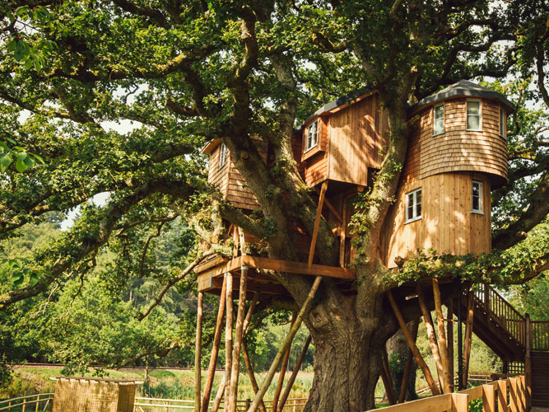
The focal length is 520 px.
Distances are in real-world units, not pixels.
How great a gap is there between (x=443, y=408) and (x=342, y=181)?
11582 mm

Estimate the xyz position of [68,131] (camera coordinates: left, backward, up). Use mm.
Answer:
(7634, -20104, 2775)

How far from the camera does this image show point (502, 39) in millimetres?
18266

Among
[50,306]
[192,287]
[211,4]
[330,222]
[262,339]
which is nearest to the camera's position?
[211,4]

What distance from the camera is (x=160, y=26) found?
59.1 ft

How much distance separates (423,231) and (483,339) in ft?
21.5

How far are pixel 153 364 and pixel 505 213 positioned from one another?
113ft

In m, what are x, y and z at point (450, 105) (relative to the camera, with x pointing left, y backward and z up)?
(-5.26, -15.32, 2.99)

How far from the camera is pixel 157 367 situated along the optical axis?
4744 cm

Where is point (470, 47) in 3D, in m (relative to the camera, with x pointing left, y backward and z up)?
(-7.13, -18.62, 5.77)

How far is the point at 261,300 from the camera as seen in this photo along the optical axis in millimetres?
20633

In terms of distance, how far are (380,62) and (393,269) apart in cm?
619

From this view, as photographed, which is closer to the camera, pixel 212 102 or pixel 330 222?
pixel 212 102

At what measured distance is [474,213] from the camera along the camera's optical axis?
47.5 feet

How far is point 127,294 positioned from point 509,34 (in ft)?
209

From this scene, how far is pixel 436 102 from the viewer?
1567cm

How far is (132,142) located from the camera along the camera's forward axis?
1510cm

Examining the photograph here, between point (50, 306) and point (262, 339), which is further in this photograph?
point (262, 339)

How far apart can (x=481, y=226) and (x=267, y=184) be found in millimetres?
6351

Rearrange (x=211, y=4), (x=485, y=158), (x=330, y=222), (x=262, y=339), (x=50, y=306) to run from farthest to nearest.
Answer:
1. (x=262, y=339)
2. (x=50, y=306)
3. (x=330, y=222)
4. (x=485, y=158)
5. (x=211, y=4)

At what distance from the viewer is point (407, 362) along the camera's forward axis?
1917 centimetres

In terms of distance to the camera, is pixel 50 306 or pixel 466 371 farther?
pixel 50 306

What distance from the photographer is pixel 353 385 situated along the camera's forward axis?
15.4 metres
